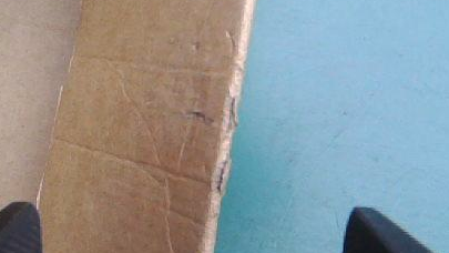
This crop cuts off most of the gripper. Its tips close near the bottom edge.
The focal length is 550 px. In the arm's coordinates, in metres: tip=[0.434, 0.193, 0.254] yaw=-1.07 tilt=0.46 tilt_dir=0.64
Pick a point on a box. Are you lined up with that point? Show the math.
Box: at (43, 14)
Where the gripper would land: (207, 189)
Error right in the image ≈ -0.088 m
Error up in the image ≈ 0.089 m
Image right, in the arm's axes = (cos(yaw), sin(yaw)) = (cos(-1.07), sin(-1.07)) = (0.480, -0.877)
Image up, in the arm's axes = (-sin(yaw), cos(yaw)) = (0.877, 0.480)
Move = error right × image right + error up × image up = -0.088 × (0.480, -0.877) + 0.089 × (0.877, 0.480) = (0.036, 0.120) m
New position = tip + move = (0.434, 0.193) + (0.036, 0.120) = (0.470, 0.313) m
Distance to move = √(0.036² + 0.120²) = 0.125 m
Lined up (within 0.02 m)? 0.125 ≥ 0.02, so no
